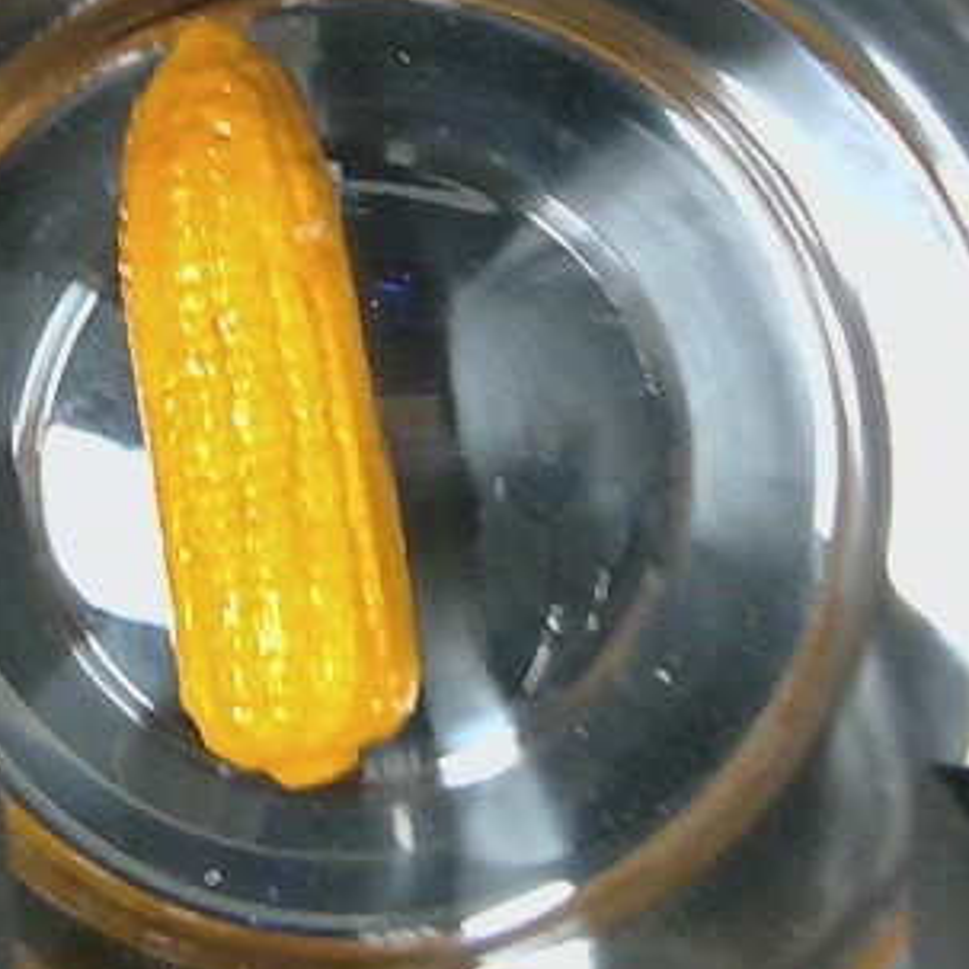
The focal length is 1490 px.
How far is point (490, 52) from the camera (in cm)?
28.2
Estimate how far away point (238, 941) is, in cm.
29.0
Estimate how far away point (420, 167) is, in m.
0.31
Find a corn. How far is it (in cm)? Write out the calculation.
Location: (244, 318)
Edge pixels: (206, 22), (316, 784)
Apparent size = √((316 − 206)² + (784 − 22)²) = 770 px
Real size ≈ 14.0 cm
Distance from the camera = focal length × real size / apparent size = 1490 × 14.0 / 770 = 27.1 cm
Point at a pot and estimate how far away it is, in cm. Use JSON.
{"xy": [791, 398], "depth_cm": 28.9}
